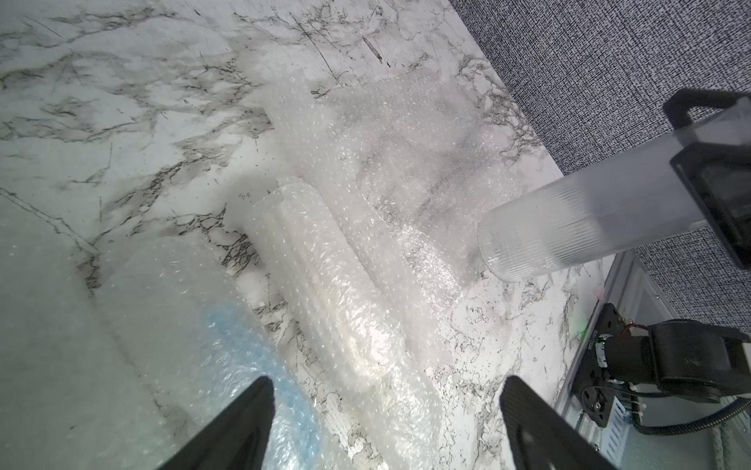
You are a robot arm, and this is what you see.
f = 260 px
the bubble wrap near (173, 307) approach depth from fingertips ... 3 in.
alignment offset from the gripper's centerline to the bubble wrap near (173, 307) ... Left: 5 in, down: 1 in.
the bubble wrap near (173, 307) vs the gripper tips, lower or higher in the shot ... Higher.
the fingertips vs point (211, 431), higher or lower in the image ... Higher.
